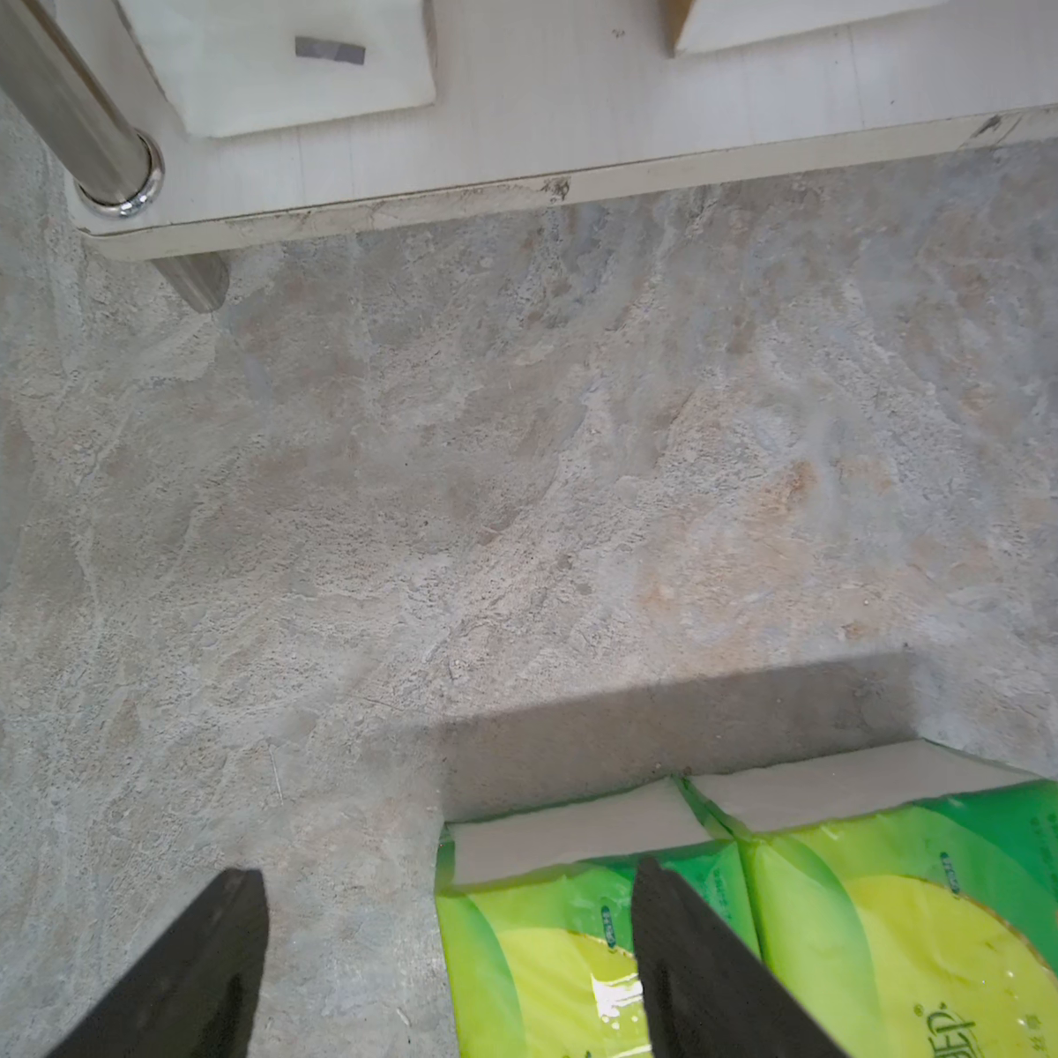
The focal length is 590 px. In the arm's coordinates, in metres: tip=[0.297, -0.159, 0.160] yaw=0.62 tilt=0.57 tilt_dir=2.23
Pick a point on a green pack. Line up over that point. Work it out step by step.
Green pack: pixel (537, 872)
Where the gripper would land: (461, 725)
Error right in the image ≈ 0.023 m
Error up in the image ≈ -0.033 m
Image right, in the arm's axes = (cos(yaw), sin(yaw)) = (cos(0.62), sin(0.62)) = (0.814, 0.581)
Image up, in the arm's axes = (-sin(yaw), cos(yaw)) = (-0.581, 0.814)
Move = error right × image right + error up × image up = 0.023 × (0.814, 0.581) + (-0.033) × (-0.581, 0.814) = (0.038, -0.013) m
Target = tip + move = (0.297, -0.159) + (0.038, -0.013) = (0.335, -0.172) m
Distance to move = √(0.038² + (-0.013)²) = 0.040 m
Already lined up (within 0.02 m)? 0.040 ≥ 0.02, so no
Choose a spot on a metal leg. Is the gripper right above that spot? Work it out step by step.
Metal leg: pixel (114, 163)
Where the gripper would land: (461, 725)
Error right in the image ≈ -0.106 m
Error up in the image ≈ 0.172 m
Image right, in the arm's axes = (cos(yaw), sin(yaw)) = (cos(0.62), sin(0.62)) = (0.814, 0.581)
Image up, in the arm's axes = (-sin(yaw), cos(yaw)) = (-0.581, 0.814)
Move = error right × image right + error up × image up = -0.106 × (0.814, 0.581) + 0.172 × (-0.581, 0.814) = (-0.186, 0.078) m
Target = tip + move = (0.297, -0.159) + (-0.186, 0.078) = (0.111, -0.081) m
Distance to move = √((-0.186)² + 0.078²) = 0.202 m
Lined up (within 0.02 m)? 0.202 ≥ 0.02, so no
